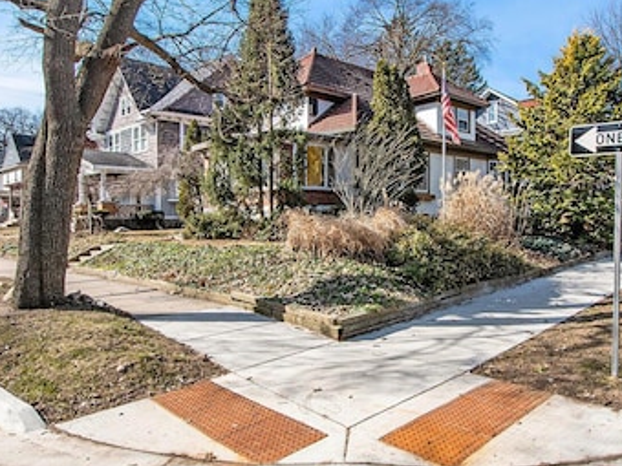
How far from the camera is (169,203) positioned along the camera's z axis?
27503 millimetres

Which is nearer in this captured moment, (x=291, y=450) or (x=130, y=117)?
(x=291, y=450)

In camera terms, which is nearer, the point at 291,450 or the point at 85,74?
the point at 291,450

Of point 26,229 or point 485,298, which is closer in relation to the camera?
point 26,229

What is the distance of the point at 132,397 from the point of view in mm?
4795

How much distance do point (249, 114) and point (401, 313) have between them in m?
9.55

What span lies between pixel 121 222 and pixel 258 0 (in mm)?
12969

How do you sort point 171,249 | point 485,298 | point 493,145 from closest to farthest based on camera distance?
1. point 485,298
2. point 171,249
3. point 493,145

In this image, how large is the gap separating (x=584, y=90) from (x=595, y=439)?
14.6 m

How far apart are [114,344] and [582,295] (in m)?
7.59

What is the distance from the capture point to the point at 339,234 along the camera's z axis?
31.9 feet

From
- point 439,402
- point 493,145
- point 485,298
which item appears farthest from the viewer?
point 493,145

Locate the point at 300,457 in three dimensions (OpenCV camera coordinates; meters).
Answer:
(-0.05, 1.50, 3.61)

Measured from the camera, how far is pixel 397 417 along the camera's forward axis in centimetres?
419

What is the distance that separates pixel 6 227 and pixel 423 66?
24.1 metres

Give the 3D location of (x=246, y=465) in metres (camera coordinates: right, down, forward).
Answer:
(-0.41, 1.52, 3.58)

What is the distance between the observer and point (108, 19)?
24.0ft

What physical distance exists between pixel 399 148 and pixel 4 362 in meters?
12.7

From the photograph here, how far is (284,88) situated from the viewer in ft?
51.3

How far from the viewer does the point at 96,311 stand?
7.56m

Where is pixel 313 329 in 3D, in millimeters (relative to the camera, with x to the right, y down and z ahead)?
(59, 1255, 6939)

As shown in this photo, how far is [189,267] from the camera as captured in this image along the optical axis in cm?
1108

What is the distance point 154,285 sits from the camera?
10.5 meters
